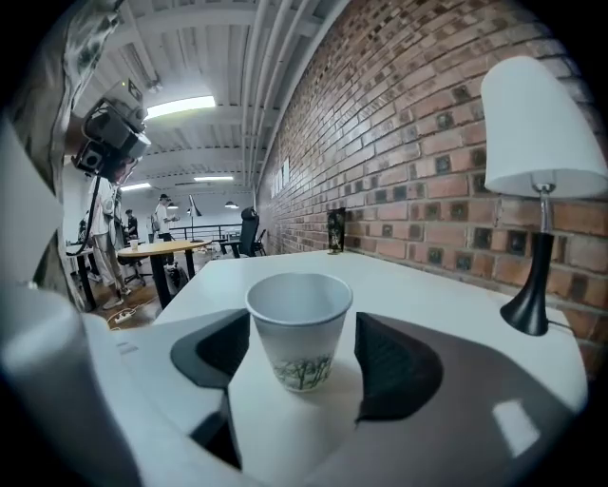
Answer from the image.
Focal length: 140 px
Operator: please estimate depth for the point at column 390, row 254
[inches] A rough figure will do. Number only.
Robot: 18
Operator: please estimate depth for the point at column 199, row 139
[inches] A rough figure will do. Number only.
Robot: 101
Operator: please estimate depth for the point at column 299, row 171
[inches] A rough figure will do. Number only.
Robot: 48
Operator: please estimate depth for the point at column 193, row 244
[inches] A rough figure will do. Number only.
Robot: 44
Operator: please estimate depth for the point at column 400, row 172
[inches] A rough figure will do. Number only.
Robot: 15
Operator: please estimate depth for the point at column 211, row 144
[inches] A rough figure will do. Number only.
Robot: 114
